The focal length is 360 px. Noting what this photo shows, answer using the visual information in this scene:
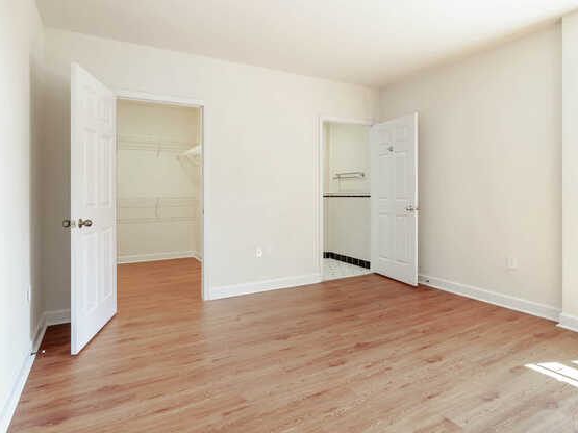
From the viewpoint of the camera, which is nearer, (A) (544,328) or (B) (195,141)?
(A) (544,328)

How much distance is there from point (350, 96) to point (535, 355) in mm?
3562

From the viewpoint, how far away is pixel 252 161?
4.12 m

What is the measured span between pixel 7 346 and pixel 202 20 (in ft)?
8.71

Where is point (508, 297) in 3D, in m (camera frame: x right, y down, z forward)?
(2.15, 0.79, 3.45)

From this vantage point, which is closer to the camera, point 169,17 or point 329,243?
point 169,17

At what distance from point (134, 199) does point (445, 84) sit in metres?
5.02

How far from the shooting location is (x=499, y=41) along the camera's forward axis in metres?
3.35

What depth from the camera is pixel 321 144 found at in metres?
4.52

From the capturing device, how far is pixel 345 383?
2.11 meters

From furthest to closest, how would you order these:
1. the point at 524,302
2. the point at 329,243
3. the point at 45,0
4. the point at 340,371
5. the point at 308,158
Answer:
1. the point at 329,243
2. the point at 308,158
3. the point at 524,302
4. the point at 45,0
5. the point at 340,371

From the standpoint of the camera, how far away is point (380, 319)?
320 cm

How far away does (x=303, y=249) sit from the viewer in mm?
4477

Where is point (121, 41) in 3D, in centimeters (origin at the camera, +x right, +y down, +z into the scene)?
(-157, -164, 344)

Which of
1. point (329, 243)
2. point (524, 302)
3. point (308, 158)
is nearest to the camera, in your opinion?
point (524, 302)

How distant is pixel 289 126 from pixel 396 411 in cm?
330

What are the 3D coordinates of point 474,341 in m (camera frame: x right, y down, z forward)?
(1.40, 0.95, 2.67)

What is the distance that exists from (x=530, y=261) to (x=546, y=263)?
5.3 inches

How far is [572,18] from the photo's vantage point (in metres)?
2.83

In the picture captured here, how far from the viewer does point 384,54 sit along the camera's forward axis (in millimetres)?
3737

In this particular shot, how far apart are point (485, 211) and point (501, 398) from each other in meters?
2.21

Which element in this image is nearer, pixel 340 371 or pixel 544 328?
pixel 340 371

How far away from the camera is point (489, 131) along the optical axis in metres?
3.59
